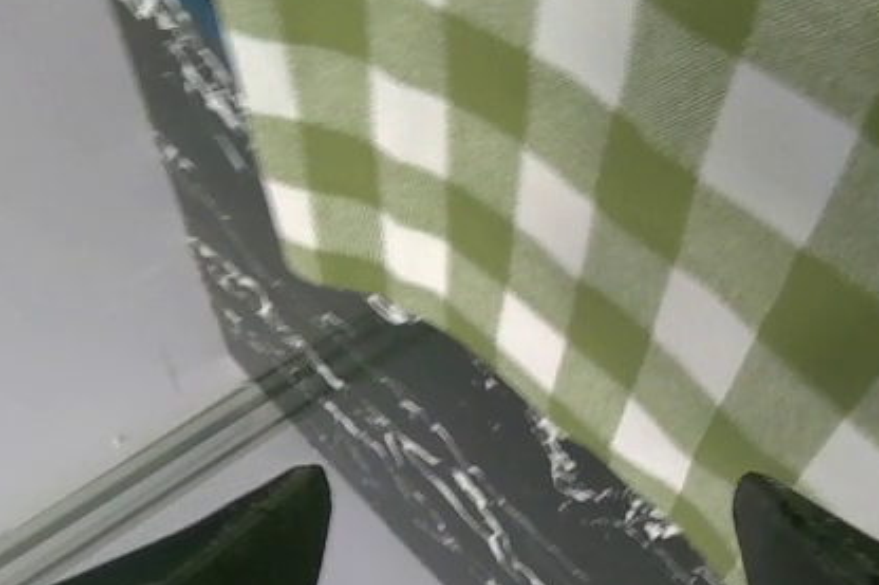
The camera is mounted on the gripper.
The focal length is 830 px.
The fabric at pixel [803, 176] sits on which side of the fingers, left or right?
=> I'm going with right.
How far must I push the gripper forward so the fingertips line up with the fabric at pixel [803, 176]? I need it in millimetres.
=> Estimated 40 millimetres.
